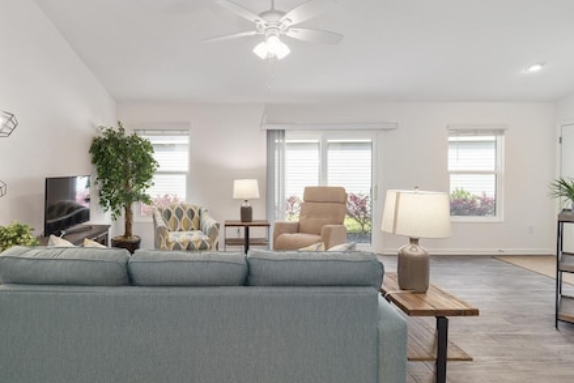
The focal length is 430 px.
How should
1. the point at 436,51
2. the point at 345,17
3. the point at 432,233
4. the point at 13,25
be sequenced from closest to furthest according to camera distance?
the point at 432,233 < the point at 13,25 < the point at 345,17 < the point at 436,51

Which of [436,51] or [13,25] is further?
[436,51]

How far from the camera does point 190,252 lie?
6.74 feet

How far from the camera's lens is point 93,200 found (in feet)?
18.2

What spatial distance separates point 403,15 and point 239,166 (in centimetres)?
322

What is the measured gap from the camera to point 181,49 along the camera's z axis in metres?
4.67

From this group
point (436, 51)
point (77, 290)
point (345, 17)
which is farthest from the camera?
point (436, 51)

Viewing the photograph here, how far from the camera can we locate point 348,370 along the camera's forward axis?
2.00m

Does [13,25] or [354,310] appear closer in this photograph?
[354,310]

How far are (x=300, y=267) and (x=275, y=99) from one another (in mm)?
4711

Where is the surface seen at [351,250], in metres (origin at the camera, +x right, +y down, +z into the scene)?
(0.32, 0.30, 2.26)

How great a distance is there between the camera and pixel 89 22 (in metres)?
4.10

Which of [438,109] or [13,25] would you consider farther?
[438,109]

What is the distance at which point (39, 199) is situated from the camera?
383cm

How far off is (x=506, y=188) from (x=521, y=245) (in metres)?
0.88

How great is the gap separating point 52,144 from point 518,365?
4.39m

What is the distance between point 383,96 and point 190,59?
295 centimetres

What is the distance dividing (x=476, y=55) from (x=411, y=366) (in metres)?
3.95

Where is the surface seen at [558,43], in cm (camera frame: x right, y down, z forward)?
(298, -164, 501)

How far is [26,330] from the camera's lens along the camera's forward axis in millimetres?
1838

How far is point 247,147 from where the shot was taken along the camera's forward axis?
650 centimetres

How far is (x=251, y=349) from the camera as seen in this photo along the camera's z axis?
1958mm

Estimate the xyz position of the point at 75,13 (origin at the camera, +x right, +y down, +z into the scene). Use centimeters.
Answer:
(-208, -175, 392)
